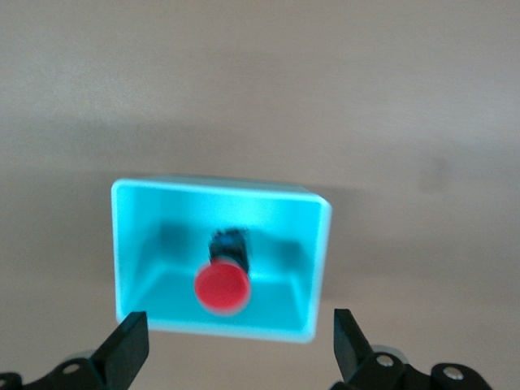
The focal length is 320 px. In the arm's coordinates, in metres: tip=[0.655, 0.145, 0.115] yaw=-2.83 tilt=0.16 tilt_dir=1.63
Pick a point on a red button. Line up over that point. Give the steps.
Red button: at (221, 288)
Going straight down, the gripper lands at: (256, 232)
Gap right in the picture ≈ -0.020 m
Gap up in the picture ≈ -0.011 m
Picture right, in the arm's axes = (cos(yaw), sin(yaw)) = (cos(-2.83), sin(-2.83)) = (-0.952, -0.307)
Picture up, in the arm's axes = (-sin(yaw), cos(yaw)) = (0.307, -0.952)
Move = gap right × picture right + gap up × picture up = -0.020 × (-0.952, -0.307) + (-0.011) × (0.307, -0.952) = (0.016, 0.017) m
New position = tip + move = (0.655, 0.145) + (0.016, 0.017) = (0.671, 0.162) m
Distance to move = √(0.016² + 0.017²) = 0.023 m
Lined up already (within 0.02 m)? 0.023 ≥ 0.02, so no
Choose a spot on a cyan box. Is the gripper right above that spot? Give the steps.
Cyan box: at (171, 280)
Going straight down, the gripper lands at: (256, 232)
Gap right in the picture ≈ -0.078 m
Gap up in the picture ≈ -0.039 m
Picture right, in the arm's axes = (cos(yaw), sin(yaw)) = (cos(-2.83), sin(-2.83)) = (-0.952, -0.307)
Picture up, in the arm's axes = (-sin(yaw), cos(yaw)) = (0.307, -0.952)
Move = gap right × picture right + gap up × picture up = -0.078 × (-0.952, -0.307) + (-0.039) × (0.307, -0.952) = (0.062, 0.061) m
New position = tip + move = (0.655, 0.145) + (0.062, 0.061) = (0.717, 0.206) m
Distance to move = √(0.062² + 0.061²) = 0.087 m
Lined up (within 0.02 m)? 0.087 ≥ 0.02, so no
